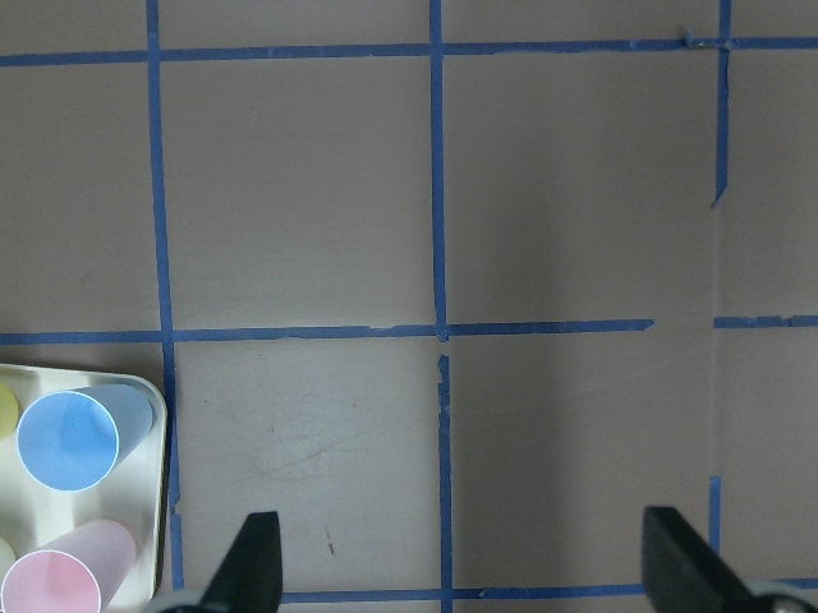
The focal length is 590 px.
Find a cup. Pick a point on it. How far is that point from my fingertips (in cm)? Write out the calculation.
Where the fingertips would meet: at (458, 521), depth ≈ 16.0 cm
Cup: at (74, 433), depth ≈ 48.6 cm
Forward = object depth - fingertip depth = 48.6 - 16.0 = 32.6 cm
Right of the fingertips ≈ -29.0 cm
Down from the fingertips ≈ 4.5 cm
Straight-line distance = sqrt(forward^2 + right^2 + down^2) = sqrt(32.6^2 + (-29.0)^2 + 4.5^2) = 43.9 cm
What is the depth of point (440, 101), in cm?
50.4
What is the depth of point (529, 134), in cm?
50.6
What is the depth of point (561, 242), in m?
0.512
